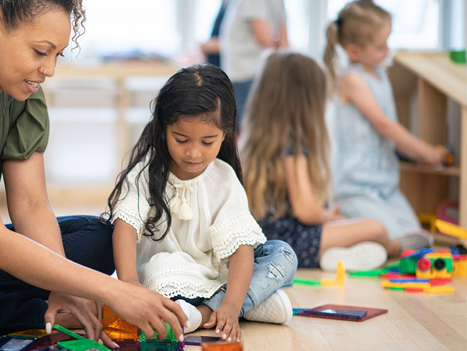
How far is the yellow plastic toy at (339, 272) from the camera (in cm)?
270.5
